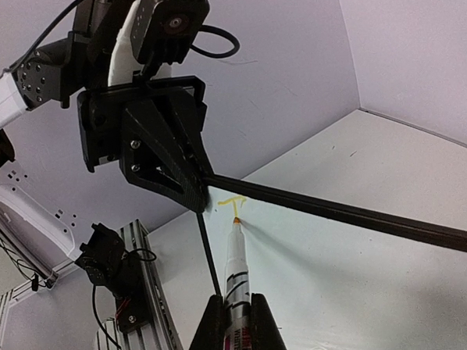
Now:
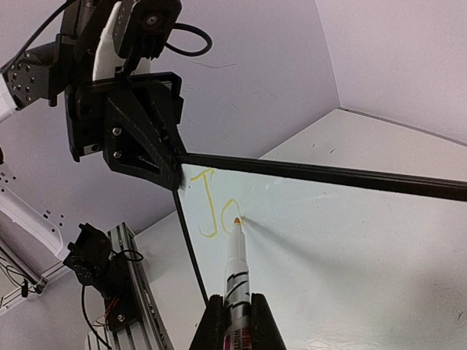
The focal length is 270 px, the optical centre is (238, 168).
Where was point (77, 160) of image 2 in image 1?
[92, 171]
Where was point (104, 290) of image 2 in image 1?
[115, 290]
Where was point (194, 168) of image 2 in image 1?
[222, 192]
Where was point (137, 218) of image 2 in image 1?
[151, 214]
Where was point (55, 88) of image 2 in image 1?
[67, 90]
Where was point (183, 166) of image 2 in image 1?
[210, 188]
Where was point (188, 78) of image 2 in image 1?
[207, 75]
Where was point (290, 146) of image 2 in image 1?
[310, 147]
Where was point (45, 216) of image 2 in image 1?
[57, 215]
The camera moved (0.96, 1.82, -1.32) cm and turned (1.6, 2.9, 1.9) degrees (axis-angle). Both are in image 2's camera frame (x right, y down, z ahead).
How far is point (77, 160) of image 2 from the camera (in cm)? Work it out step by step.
Same point in image 1: (92, 171)
Lens distortion: too large to triangulate
Depth ≈ 19.8 cm
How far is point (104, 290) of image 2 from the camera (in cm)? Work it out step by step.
Same point in image 1: (115, 290)
Lens distortion: too large to triangulate
Depth ≈ 42.8 cm
